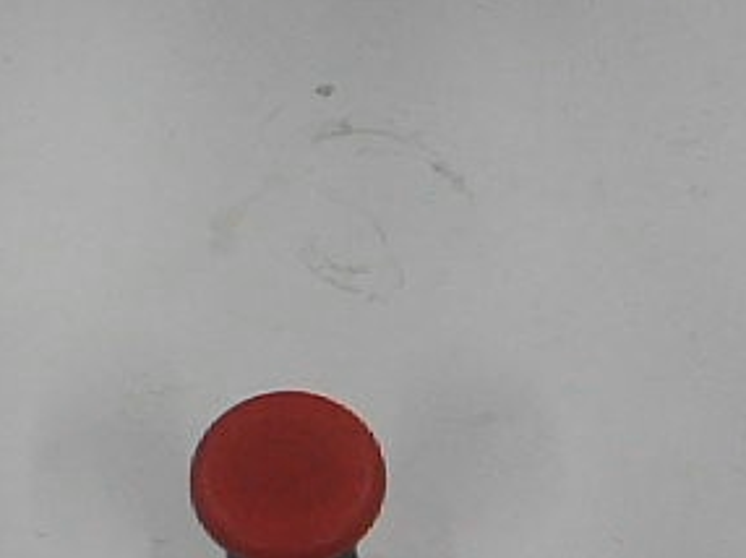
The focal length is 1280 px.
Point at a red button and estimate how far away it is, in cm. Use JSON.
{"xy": [288, 470], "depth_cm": 25.0}
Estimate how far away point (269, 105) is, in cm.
40.6
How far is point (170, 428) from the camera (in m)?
0.344
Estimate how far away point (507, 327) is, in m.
0.362
